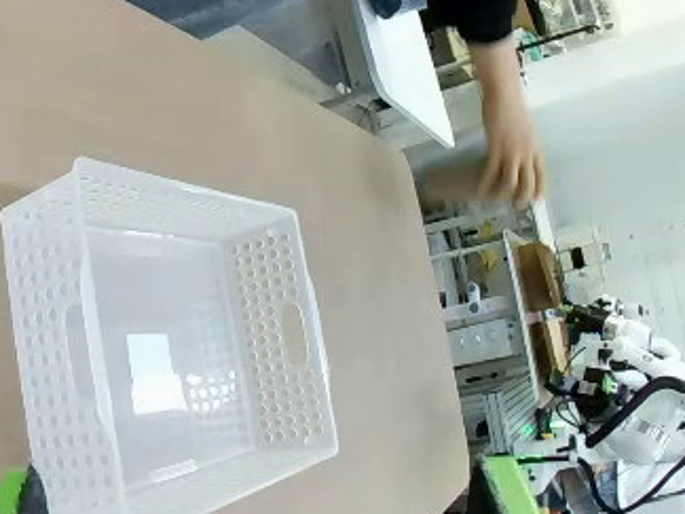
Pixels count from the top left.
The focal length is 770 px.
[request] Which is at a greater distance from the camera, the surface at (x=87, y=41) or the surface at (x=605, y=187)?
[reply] Looks like the surface at (x=605, y=187).
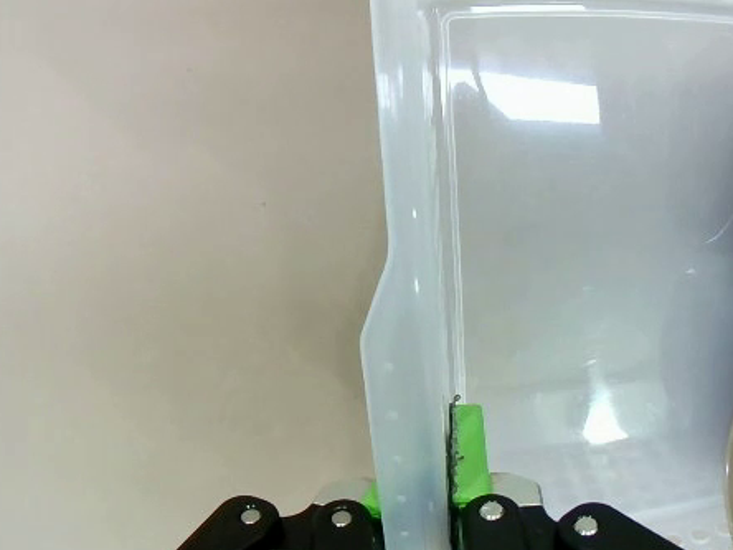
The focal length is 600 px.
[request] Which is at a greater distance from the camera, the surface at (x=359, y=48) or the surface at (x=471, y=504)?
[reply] Looks like the surface at (x=359, y=48).
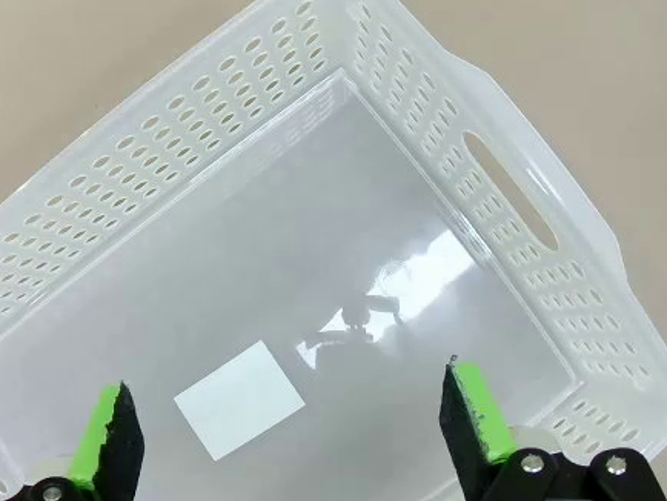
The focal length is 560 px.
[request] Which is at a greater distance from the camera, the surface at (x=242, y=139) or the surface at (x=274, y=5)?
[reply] Looks like the surface at (x=242, y=139).
